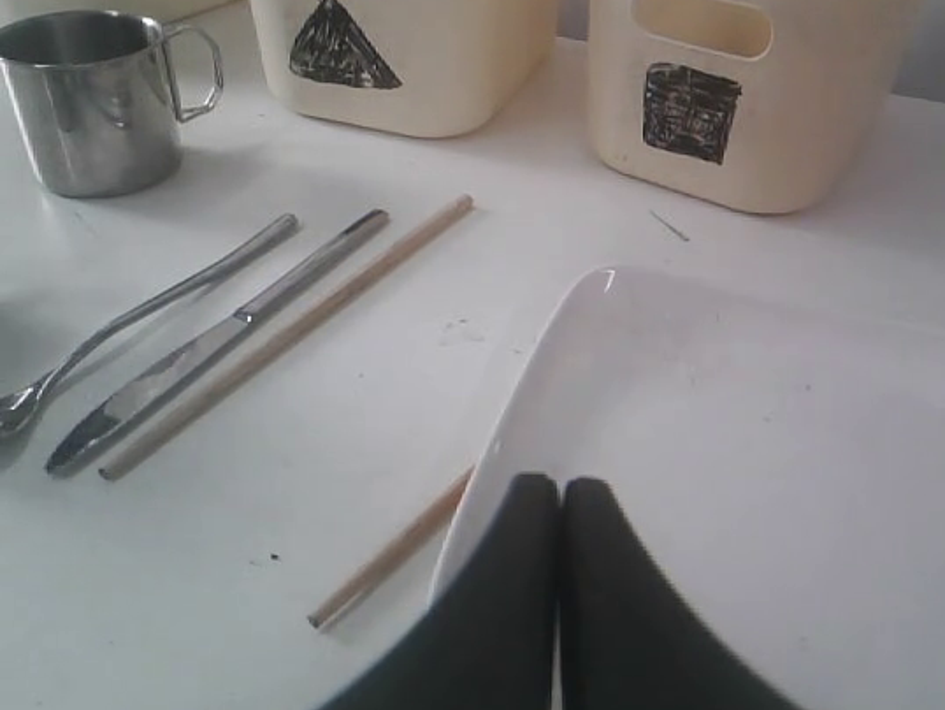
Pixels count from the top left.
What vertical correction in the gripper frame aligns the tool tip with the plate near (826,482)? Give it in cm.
down by 11.9
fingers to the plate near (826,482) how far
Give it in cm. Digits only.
25.6
